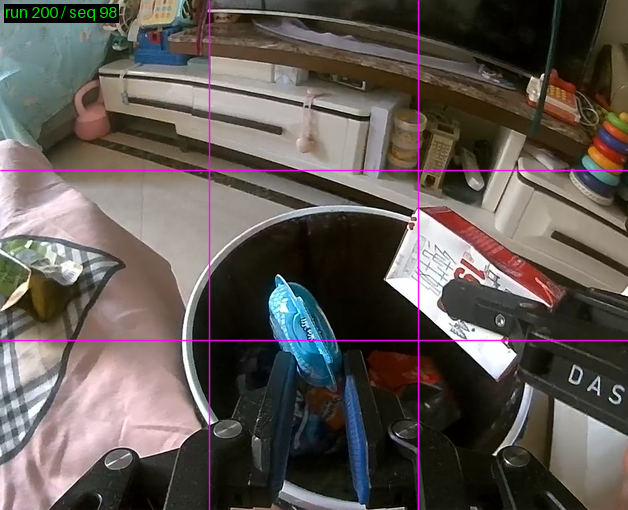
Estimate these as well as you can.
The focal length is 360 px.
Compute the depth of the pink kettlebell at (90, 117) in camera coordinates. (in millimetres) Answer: Approx. 1235 millimetres
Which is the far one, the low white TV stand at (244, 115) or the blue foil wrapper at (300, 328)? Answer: The low white TV stand
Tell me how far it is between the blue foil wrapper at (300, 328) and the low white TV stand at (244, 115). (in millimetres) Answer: Approx. 1031 millimetres
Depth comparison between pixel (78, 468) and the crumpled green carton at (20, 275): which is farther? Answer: The crumpled green carton at (20, 275)
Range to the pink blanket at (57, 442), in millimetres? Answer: Approx. 146 millimetres
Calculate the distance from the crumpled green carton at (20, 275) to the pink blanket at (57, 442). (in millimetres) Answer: Approx. 118 millimetres
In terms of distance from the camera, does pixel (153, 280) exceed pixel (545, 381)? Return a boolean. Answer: True
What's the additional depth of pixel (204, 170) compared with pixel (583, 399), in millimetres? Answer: Approx. 1099 millimetres
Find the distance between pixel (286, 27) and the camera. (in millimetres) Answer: Approx. 957 millimetres
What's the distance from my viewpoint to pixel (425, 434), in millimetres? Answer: Approx. 72 millimetres
